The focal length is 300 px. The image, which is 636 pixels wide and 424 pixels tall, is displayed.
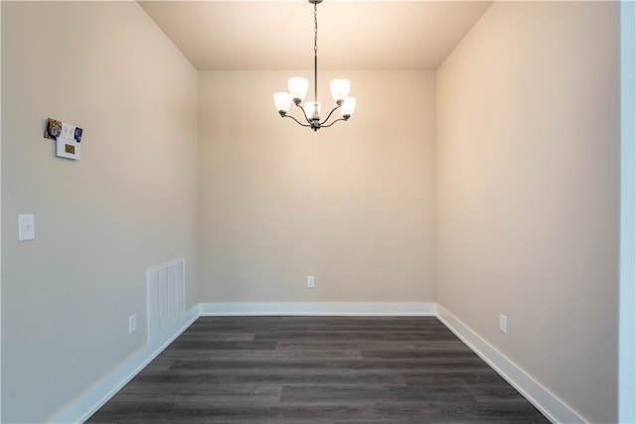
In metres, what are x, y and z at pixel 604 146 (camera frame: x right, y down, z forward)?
(1.37, -0.31, 1.43)

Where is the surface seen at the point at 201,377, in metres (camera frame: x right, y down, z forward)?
(-0.86, 1.23, 2.21)

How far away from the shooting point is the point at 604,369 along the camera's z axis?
143 cm

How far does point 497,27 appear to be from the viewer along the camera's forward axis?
2.29 meters

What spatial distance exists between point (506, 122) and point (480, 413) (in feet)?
6.42

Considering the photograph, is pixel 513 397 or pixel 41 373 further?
pixel 513 397

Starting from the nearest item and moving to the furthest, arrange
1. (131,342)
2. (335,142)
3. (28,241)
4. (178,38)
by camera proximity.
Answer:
(28,241) < (131,342) < (178,38) < (335,142)

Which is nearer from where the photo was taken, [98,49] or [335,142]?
[98,49]

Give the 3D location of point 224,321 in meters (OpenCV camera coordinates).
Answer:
(-1.04, 1.22, 3.33)

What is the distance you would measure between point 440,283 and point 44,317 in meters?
3.38

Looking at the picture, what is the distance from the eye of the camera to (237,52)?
305 cm

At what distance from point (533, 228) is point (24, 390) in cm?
290

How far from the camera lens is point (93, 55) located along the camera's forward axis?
187 cm

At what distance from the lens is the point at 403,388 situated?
2.07 m

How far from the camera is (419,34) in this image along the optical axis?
273cm

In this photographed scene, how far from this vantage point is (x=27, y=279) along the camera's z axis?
4.74 feet

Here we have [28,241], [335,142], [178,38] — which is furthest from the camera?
[335,142]

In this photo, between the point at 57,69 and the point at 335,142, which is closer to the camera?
the point at 57,69

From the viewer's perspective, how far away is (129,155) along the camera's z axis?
7.36 feet

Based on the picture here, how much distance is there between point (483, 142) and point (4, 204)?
3.06 meters

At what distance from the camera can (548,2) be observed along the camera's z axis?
1777 millimetres

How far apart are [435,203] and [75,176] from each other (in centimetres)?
330

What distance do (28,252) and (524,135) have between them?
9.56 ft
